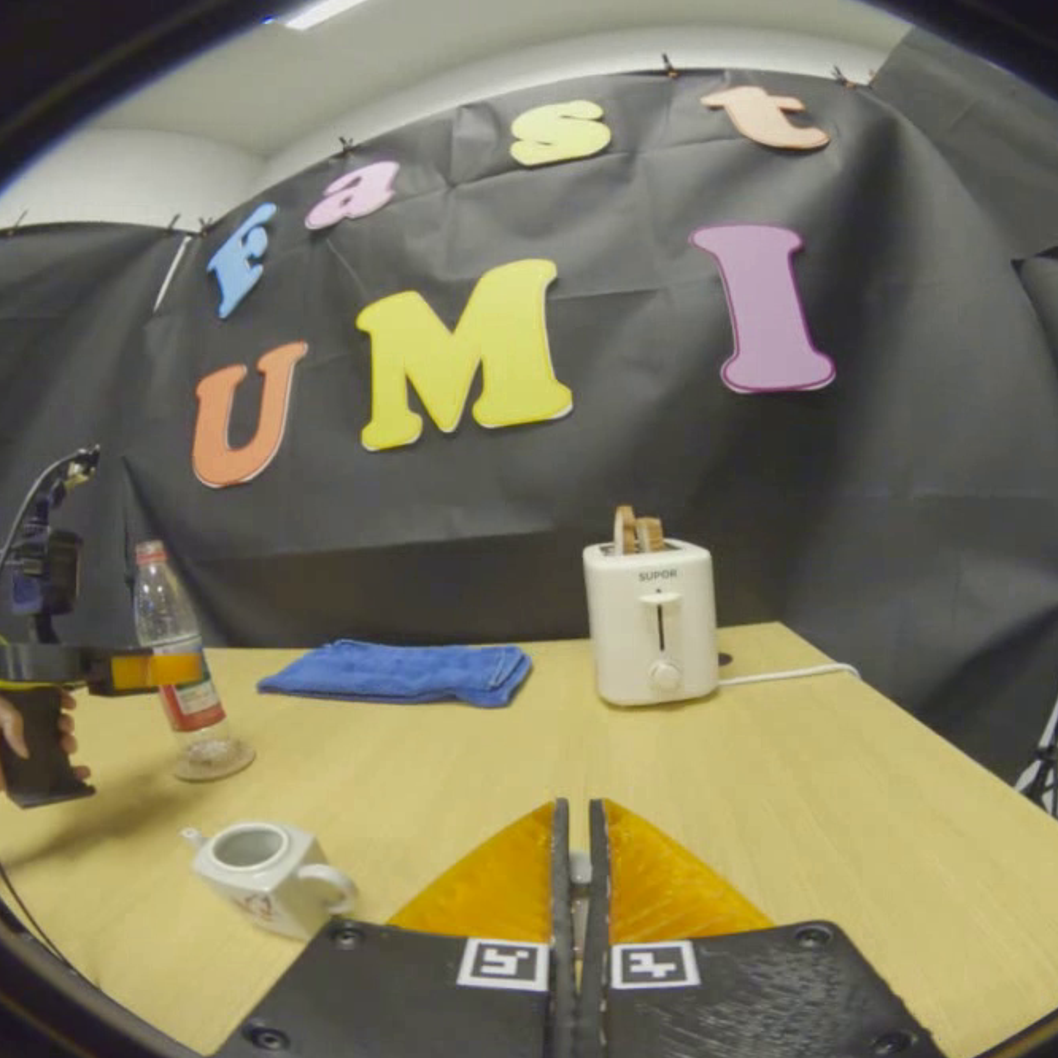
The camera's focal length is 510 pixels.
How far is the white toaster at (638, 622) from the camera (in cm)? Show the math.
Actual span: about 12.1 cm
Edges: (590, 626), (715, 618)
Span in the image = sqrt((715 - 590)^2 + (626 - 618)^2) = 125 px
Depth = focal length * actual span / span in the image = 510 * 12.1 / 125 = 49.4 cm
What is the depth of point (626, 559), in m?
0.48
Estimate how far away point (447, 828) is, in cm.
29.0
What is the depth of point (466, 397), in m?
0.71
